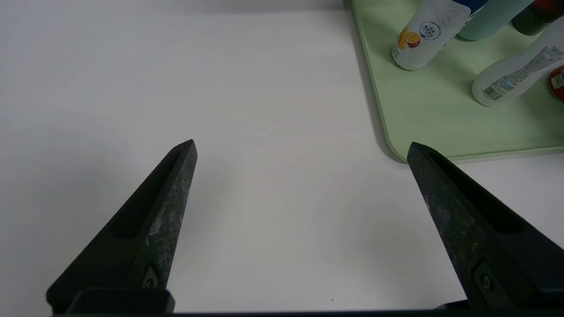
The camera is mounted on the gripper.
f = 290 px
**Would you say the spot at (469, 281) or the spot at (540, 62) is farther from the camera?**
The farther one is the spot at (540, 62).

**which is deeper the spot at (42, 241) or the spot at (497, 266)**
The spot at (42, 241) is further.

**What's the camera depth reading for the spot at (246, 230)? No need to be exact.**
280mm, roughly.

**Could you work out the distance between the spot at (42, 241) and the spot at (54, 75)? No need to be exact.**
Straight line: 175mm.

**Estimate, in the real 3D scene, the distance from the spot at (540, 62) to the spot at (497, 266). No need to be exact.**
Roughly 315mm in a straight line.

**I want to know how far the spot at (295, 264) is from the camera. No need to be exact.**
275mm from the camera.

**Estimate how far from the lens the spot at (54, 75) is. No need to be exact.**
Maybe 305mm.

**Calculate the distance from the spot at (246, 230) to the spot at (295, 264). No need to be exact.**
Best guess: 58mm.

